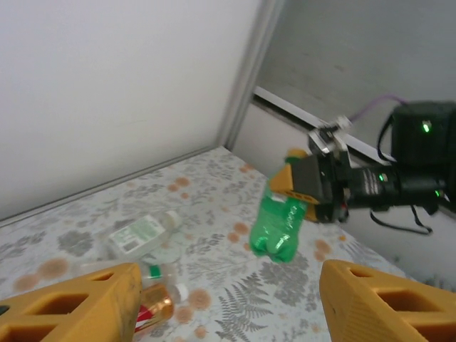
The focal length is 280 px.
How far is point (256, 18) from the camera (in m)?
0.825
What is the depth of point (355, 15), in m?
0.719
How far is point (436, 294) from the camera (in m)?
0.067
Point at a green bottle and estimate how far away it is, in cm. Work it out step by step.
Pixel: (274, 239)
Edge pixels: (268, 256), (287, 197)
Size in the image = √((287 − 268)² + (256 − 197)²) = 62 px
Actual size ≈ 7.6 cm
Distance from the camera = focal length × actual size ÷ size in the image = 280 × 7.6 ÷ 62 = 34.3 cm
